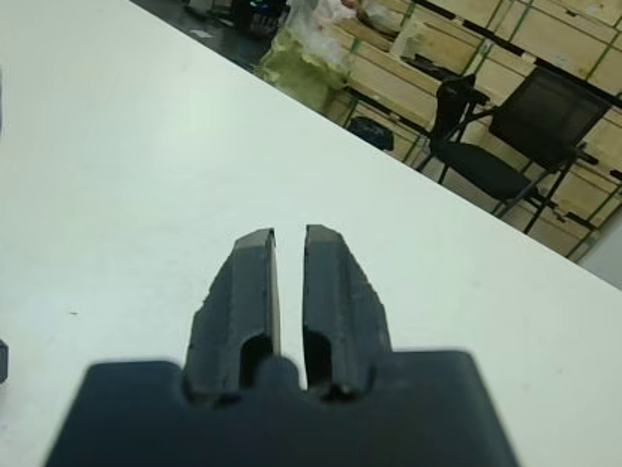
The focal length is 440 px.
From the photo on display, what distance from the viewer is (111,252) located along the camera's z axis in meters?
0.256

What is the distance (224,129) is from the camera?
46.4 cm

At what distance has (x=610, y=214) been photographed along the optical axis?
7.798 feet

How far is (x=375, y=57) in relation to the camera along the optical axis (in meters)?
2.520

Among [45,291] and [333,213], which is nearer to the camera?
[45,291]

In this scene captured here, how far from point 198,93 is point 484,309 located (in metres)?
0.383

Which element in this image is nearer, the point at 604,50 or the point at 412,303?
the point at 412,303

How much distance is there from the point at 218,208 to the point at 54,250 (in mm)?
126

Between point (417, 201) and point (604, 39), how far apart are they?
2302mm

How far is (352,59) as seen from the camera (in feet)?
8.437

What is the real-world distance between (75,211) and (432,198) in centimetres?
39.9

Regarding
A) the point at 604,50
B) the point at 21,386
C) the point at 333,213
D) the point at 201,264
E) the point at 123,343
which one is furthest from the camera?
the point at 604,50

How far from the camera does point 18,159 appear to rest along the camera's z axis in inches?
11.40

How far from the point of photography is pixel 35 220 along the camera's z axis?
251 millimetres

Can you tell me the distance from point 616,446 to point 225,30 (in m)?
3.943

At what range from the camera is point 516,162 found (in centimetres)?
236.4

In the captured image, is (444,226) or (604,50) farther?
(604,50)

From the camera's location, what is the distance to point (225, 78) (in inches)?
23.53

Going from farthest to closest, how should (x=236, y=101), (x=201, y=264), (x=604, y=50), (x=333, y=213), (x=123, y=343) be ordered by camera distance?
(x=604, y=50)
(x=236, y=101)
(x=333, y=213)
(x=201, y=264)
(x=123, y=343)

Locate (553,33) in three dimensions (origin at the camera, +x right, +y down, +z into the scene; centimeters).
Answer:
(119.8, -98.8, 230.4)

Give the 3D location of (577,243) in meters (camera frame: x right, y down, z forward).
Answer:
(1.440, 0.055, 2.473)

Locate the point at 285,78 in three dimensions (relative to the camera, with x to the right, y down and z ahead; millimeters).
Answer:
(-134, -803, 2348)

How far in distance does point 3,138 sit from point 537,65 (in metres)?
2.586
